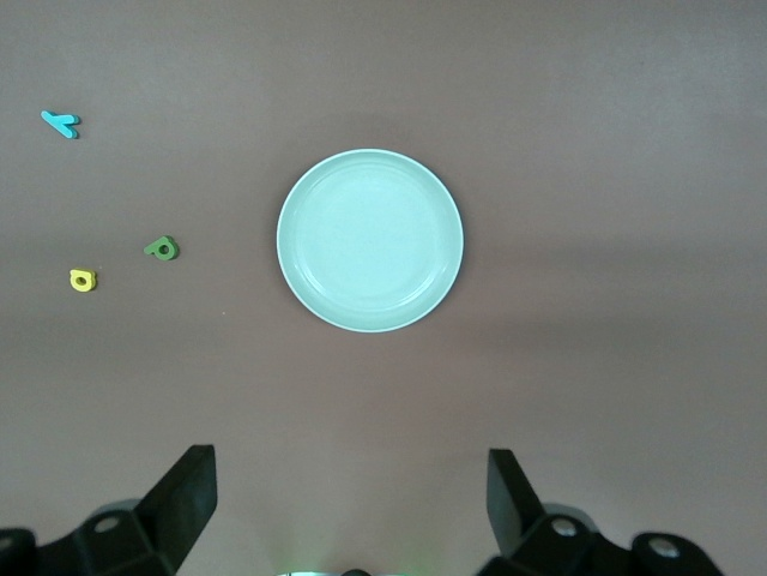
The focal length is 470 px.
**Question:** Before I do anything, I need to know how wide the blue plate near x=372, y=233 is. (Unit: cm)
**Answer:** About 19.6cm.

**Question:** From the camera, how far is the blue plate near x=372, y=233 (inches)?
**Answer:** About 20.1in.

